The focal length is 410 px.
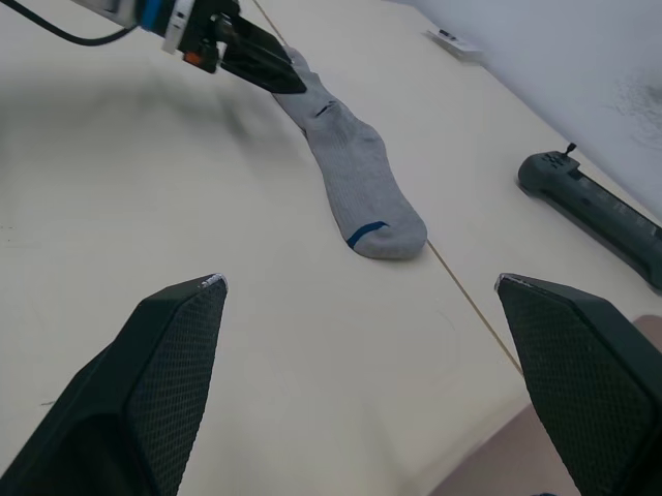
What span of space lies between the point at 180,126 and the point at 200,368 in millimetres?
332

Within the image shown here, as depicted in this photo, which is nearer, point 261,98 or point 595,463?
point 595,463

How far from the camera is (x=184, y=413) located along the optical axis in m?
0.076

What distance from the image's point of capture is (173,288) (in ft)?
0.275

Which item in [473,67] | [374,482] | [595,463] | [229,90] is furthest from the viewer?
[473,67]

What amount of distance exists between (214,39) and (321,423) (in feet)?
0.987

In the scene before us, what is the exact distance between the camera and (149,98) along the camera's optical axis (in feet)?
1.235

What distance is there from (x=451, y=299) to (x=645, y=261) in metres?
0.258

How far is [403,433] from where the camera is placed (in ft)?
0.826

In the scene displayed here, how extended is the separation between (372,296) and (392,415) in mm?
91

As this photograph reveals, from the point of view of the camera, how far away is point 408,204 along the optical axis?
1.304ft

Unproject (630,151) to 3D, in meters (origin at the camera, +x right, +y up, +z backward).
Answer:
(0.464, 0.148, -0.630)

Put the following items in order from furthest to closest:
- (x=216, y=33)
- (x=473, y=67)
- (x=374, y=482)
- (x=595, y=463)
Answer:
(x=473, y=67) > (x=216, y=33) > (x=374, y=482) > (x=595, y=463)

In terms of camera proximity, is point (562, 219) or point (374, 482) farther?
point (562, 219)

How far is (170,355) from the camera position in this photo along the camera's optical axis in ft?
0.224

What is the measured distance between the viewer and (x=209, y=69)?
1.144 ft

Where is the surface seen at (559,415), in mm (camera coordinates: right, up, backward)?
(43, -32, -77)

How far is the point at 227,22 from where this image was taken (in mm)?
324

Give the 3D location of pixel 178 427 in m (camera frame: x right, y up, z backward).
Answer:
(-0.028, -0.032, -0.073)

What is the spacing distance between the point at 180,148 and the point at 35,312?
17.8 cm

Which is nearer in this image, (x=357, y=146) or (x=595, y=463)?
(x=595, y=463)

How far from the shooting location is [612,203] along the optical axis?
1.542 ft
